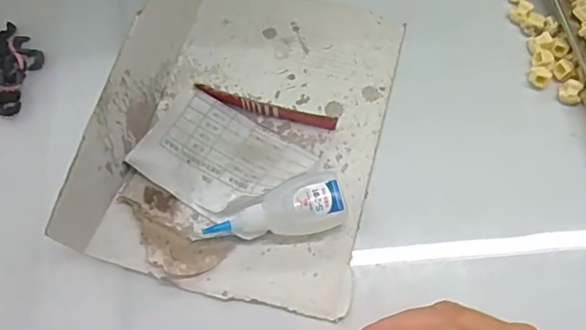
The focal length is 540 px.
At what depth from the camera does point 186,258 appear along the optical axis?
1.104 ft

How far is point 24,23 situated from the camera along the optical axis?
0.399 metres

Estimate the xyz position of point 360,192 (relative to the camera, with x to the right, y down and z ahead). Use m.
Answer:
(0.045, 0.018, 0.360)

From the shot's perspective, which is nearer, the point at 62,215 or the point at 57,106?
the point at 62,215

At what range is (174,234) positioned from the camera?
13.40 inches

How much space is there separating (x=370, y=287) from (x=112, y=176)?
7.00 inches

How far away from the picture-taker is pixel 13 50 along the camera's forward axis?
38.7 centimetres

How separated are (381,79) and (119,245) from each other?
21.5cm

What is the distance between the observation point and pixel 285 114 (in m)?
0.375

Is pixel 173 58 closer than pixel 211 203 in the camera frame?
No

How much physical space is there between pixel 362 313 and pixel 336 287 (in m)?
0.022

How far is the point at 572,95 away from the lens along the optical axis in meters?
0.384

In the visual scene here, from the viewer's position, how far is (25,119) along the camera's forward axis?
1.226ft

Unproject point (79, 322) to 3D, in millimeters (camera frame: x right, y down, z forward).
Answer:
(-128, 94, 322)

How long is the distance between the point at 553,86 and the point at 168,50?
28.0cm

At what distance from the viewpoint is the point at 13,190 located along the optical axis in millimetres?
354

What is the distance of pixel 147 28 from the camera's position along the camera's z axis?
0.356m

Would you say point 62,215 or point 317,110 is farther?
point 317,110

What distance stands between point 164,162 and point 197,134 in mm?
30

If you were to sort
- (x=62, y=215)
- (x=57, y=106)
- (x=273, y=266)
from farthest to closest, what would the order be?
(x=57, y=106)
(x=273, y=266)
(x=62, y=215)

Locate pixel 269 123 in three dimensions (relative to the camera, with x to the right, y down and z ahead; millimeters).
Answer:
(-17, -29, 376)

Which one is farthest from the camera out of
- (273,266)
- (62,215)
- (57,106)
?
(57,106)

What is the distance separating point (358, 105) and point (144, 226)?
0.554 ft
